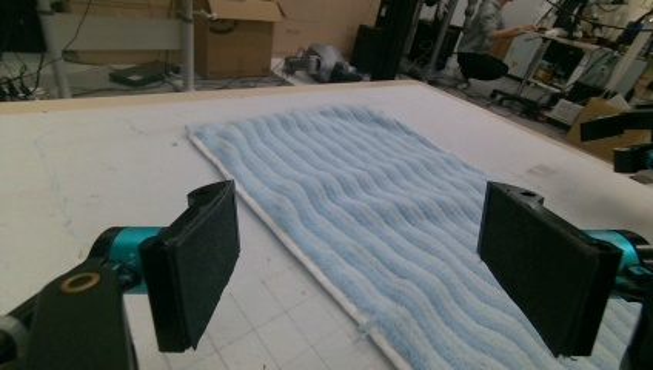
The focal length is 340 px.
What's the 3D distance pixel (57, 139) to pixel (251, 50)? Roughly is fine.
Roughly 2296 mm.
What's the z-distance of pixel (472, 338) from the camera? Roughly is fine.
Roughly 190 mm.
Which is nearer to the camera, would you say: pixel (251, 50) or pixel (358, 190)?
Pixel (358, 190).
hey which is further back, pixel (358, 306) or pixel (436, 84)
Pixel (436, 84).
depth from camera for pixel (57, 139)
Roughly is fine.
Roughly 272 mm.
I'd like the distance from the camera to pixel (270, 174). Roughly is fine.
Roughly 290 mm.
